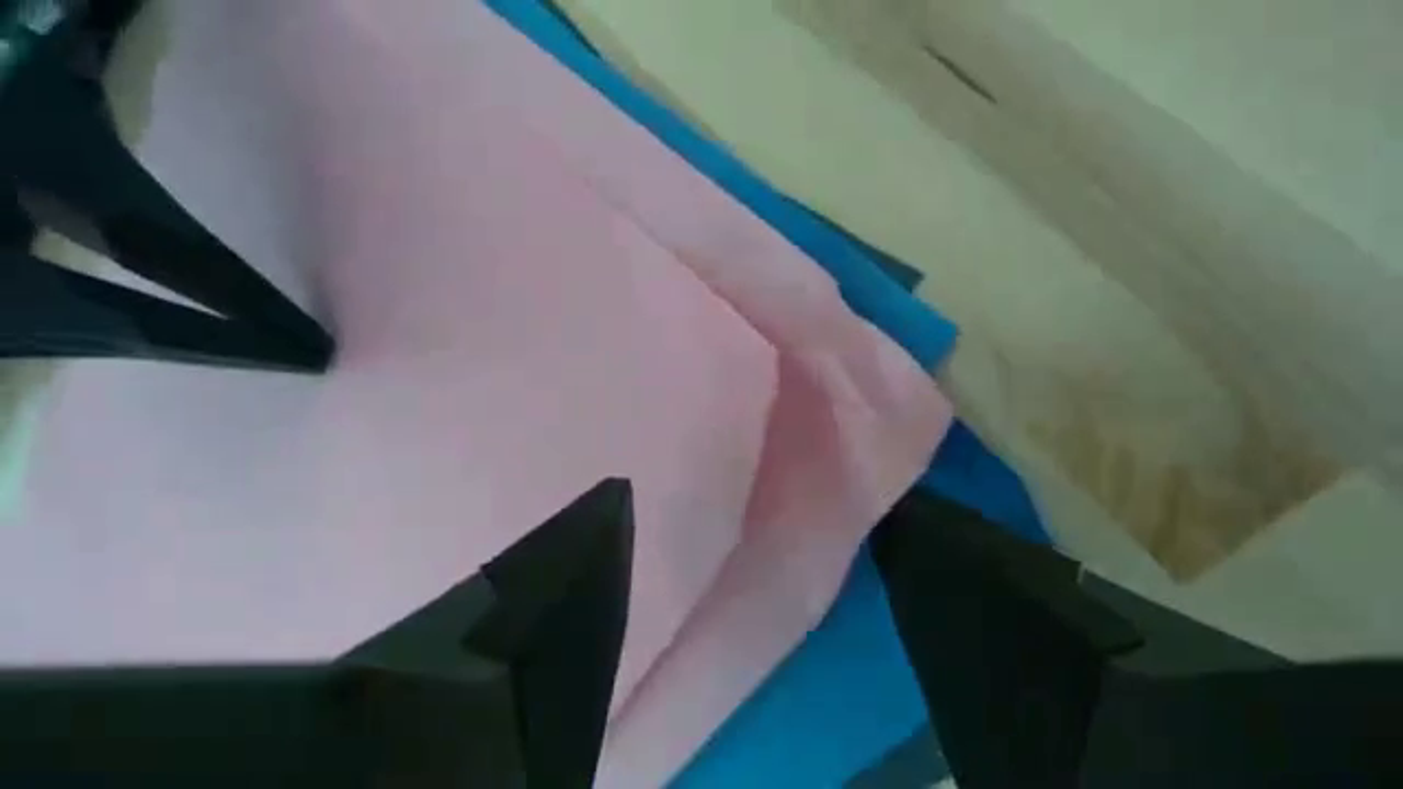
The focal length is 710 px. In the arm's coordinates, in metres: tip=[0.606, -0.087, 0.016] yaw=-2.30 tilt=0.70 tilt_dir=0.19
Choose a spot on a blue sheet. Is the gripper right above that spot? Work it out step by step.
Blue sheet: at (836, 709)
Where the gripper would land: (797, 511)
Offset right in the image ≈ 0.006 m
Offset up in the image ≈ -0.031 m
Image right, in the arm's axes = (cos(yaw), sin(yaw)) = (cos(-2.30), sin(-2.30)) = (-0.666, -0.746)
Image up, in the arm's axes = (-sin(yaw), cos(yaw)) = (0.746, -0.666)
Move = offset right * image right + offset up * image up = 0.006 * (-0.666, -0.746) + (-0.031) * (0.746, -0.666) = (-0.027, 0.016) m
New position = tip + move = (0.606, -0.087) + (-0.027, 0.016) = (0.579, -0.071) m
Distance to move = sqrt((-0.027)^2 + 0.016^2) = 0.031 m
Lined up (within 0.02 m)? 0.031 >= 0.02, so no
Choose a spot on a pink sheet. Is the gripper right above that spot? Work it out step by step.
Pink sheet: at (592, 332)
Where the gripper would land: (797, 511)
Offset right in the image ≈ -0.042 m
Offset up in the image ≈ 0.032 m
Image right, in the arm's axes = (cos(yaw), sin(yaw)) = (cos(-2.30), sin(-2.30)) = (-0.666, -0.746)
Image up, in the arm's axes = (-sin(yaw), cos(yaw)) = (0.746, -0.666)
Move = offset right * image right + offset up * image up = -0.042 * (-0.666, -0.746) + 0.032 * (0.746, -0.666) = (0.052, 0.010) m
New position = tip + move = (0.606, -0.087) + (0.052, 0.010) = (0.658, -0.077) m
Distance to move = sqrt(0.052^2 + 0.010^2) = 0.053 m
Lined up (within 0.02 m)? 0.053 >= 0.02, so no
